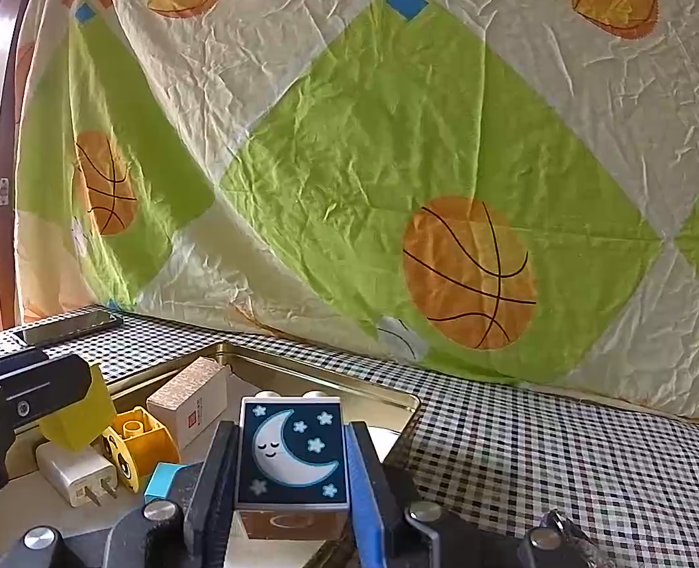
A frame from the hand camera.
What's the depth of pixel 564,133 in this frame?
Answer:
Roughly 37.6 cm from the viewpoint.
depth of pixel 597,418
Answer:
Approximately 39.2 cm.
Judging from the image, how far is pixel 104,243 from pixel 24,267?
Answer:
Just about 21.7 cm.
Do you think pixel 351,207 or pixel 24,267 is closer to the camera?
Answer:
Pixel 351,207 is the nearer one.
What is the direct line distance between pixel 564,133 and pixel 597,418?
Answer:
~31.5 cm
